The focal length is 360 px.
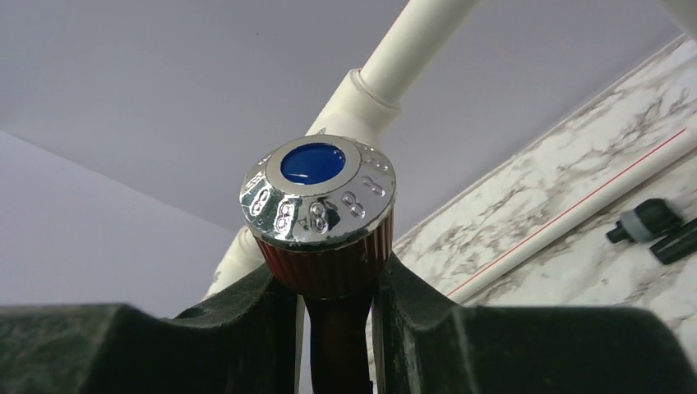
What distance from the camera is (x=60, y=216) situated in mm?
772

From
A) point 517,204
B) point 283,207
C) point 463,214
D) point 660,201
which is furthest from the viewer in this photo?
point 463,214

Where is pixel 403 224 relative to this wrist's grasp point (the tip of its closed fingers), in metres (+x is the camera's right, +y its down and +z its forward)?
(0.132, 0.042, 0.711)

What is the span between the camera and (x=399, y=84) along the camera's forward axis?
180 mm

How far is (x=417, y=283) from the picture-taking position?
9.3 centimetres

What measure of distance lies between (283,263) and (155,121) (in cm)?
74.5

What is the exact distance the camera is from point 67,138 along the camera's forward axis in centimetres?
78.3

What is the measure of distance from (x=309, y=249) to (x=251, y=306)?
0.059ft

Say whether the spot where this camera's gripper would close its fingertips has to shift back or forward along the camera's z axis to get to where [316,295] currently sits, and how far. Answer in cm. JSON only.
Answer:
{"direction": "back", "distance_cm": 5.1}

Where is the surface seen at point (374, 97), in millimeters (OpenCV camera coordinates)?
(12, -52, 181)

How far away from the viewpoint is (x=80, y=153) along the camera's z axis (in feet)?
2.67

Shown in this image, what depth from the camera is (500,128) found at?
63.2 centimetres

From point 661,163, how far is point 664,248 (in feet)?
0.38

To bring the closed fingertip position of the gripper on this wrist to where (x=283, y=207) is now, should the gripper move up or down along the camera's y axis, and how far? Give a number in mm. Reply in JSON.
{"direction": "up", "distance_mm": 17}

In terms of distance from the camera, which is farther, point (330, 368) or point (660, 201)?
point (660, 201)

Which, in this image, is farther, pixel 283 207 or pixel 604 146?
pixel 604 146

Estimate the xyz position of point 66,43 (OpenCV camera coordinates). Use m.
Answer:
(-0.490, -0.270, 0.608)

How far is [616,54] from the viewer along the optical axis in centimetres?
51.4

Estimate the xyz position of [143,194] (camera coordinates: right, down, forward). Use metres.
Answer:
(-0.523, -0.013, 0.894)

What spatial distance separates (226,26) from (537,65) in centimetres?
48.6

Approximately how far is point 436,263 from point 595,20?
1.537 ft

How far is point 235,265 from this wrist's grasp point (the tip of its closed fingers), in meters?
0.13

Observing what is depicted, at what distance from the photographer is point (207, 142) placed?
0.74 meters

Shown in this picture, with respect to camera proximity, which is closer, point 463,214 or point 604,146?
point 604,146

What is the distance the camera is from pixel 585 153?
0.52m

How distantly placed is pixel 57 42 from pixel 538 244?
852 mm

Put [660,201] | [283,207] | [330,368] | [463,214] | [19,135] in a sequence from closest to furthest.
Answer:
[283,207], [330,368], [660,201], [463,214], [19,135]
